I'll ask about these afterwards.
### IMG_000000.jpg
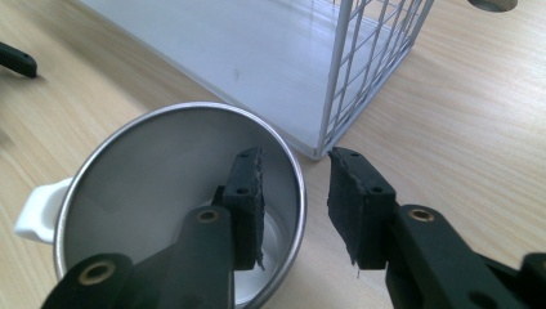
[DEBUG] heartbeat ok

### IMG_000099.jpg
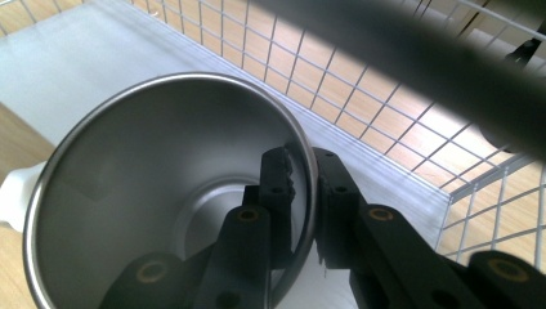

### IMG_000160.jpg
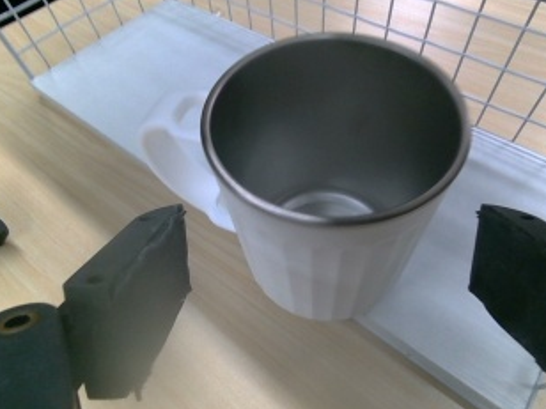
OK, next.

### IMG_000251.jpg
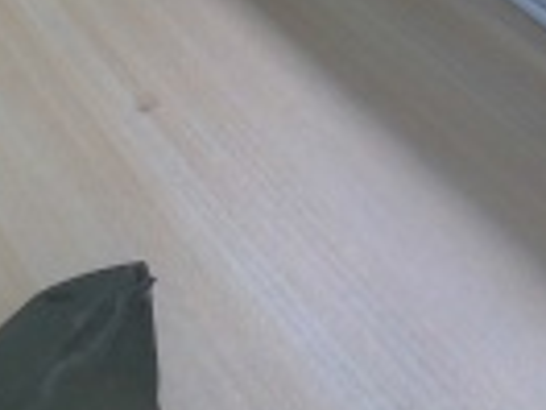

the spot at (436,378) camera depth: 16.4 centimetres.
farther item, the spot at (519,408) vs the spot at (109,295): The spot at (519,408).
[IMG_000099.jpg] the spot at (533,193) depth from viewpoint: 25.5 centimetres.
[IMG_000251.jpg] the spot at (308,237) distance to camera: 18.9 centimetres.
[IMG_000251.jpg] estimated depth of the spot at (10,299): 19.3 centimetres.
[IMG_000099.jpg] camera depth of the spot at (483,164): 26.5 centimetres.
